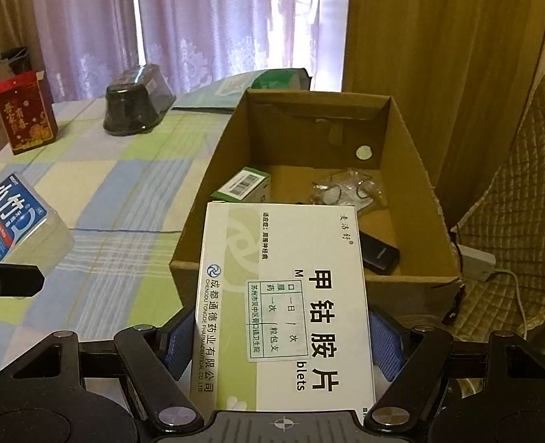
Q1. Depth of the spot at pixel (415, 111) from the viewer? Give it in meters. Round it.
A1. 0.80 meters

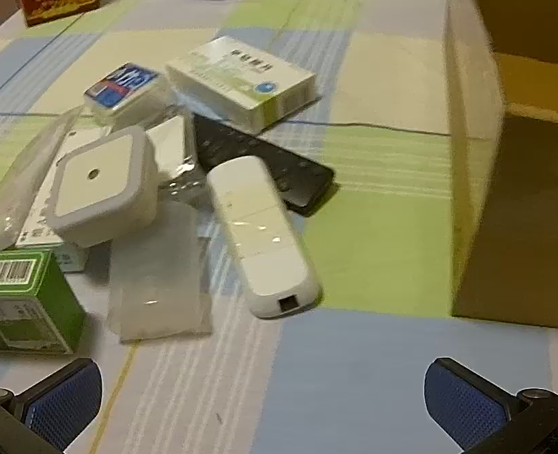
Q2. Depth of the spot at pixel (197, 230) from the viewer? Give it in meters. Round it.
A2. 0.29 meters

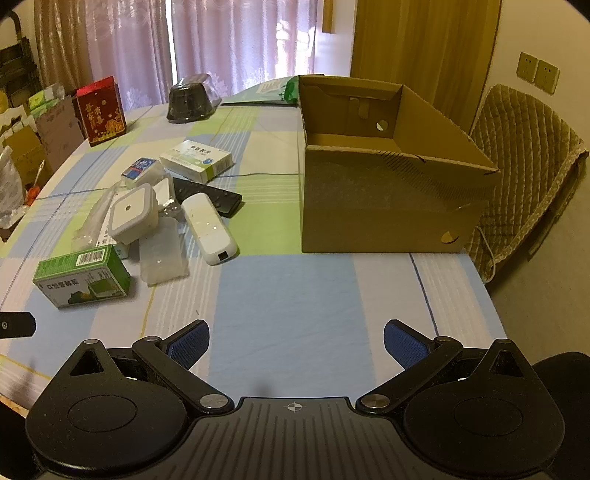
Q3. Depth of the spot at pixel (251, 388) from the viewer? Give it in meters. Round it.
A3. 0.21 meters

